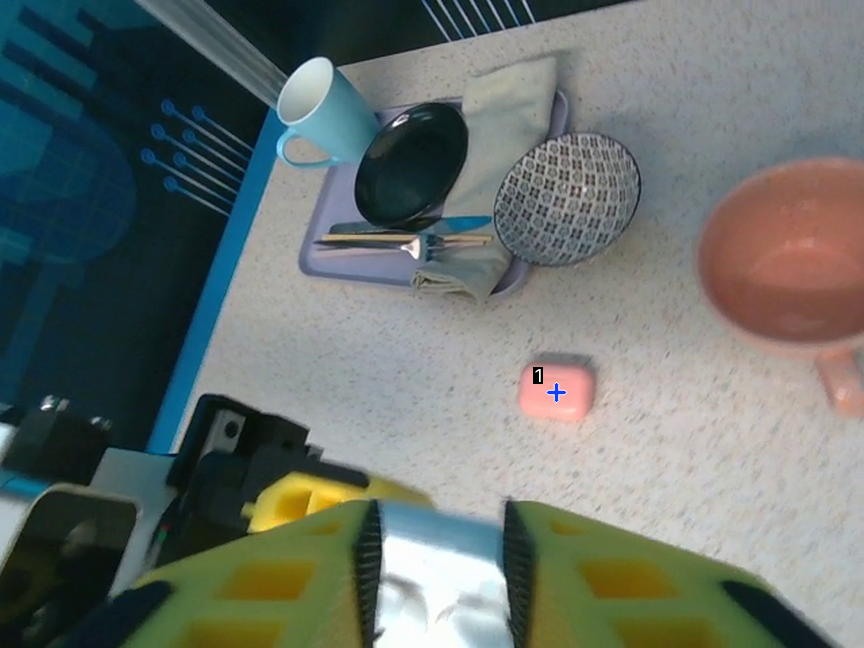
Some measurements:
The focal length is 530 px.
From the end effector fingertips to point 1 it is 0.33m.
